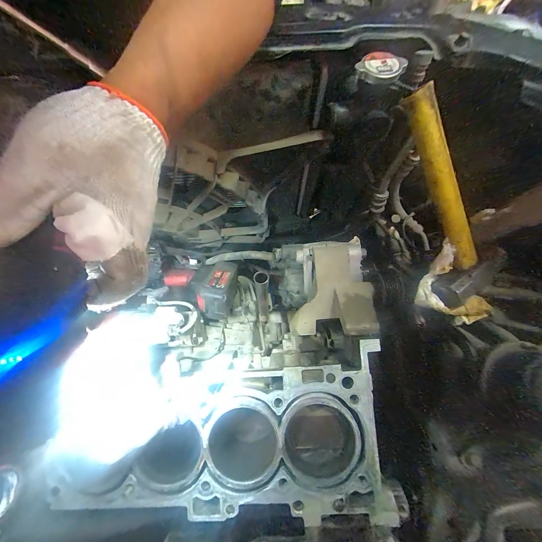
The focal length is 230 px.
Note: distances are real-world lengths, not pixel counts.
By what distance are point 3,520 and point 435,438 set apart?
21.73 inches

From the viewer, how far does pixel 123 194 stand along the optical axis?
150 mm

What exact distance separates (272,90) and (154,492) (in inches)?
21.05

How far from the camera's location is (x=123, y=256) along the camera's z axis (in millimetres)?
156

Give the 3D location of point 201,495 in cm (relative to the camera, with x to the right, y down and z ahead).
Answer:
(-8.6, 27.6, 28.0)

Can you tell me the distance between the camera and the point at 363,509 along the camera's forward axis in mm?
270

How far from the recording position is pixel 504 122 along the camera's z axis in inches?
10.92

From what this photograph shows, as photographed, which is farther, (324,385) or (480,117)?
(480,117)

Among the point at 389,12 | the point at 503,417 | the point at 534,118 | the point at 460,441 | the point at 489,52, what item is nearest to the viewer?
the point at 534,118

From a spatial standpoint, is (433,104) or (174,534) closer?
(433,104)

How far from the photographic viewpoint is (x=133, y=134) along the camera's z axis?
15.6 centimetres

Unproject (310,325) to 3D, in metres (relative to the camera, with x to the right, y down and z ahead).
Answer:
(0.061, 0.084, 0.346)

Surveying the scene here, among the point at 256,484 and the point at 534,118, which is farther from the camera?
the point at 256,484

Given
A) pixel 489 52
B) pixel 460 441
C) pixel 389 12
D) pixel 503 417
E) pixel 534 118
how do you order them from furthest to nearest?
1. pixel 389 12
2. pixel 489 52
3. pixel 460 441
4. pixel 503 417
5. pixel 534 118

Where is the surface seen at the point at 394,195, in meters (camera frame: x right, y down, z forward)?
(0.214, -0.131, 0.393)

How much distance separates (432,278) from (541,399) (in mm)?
166

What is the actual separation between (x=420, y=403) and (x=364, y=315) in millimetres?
180

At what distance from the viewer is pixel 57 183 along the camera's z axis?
0.136 m

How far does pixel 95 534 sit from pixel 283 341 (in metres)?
0.421

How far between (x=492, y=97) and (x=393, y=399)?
1.560 ft

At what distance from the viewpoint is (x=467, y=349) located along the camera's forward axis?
295mm

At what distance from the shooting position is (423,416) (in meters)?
0.343

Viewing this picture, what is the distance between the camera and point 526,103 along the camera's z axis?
0.251 m
